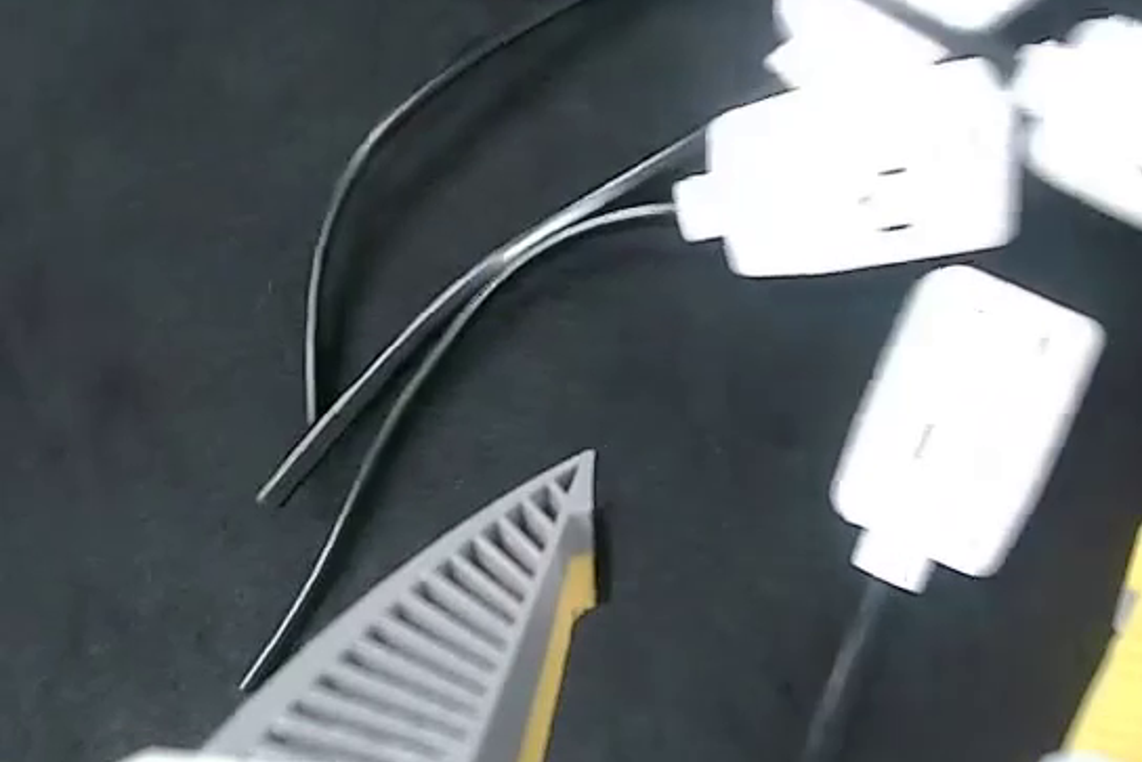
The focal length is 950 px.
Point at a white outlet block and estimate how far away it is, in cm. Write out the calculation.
Pixel: (966, 412)
Edges: (890, 585), (1022, 288)
Apparent span = sqrt((1022 - 890)^2 + (585 - 288)^2) = 325 px
Physical span: about 6.2 cm
Distance = focal length * physical span / apparent span = 950 * 6.2 / 325 = 18.1 cm
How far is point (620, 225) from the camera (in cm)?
19.2
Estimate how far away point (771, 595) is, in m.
0.185
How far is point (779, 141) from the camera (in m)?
0.170
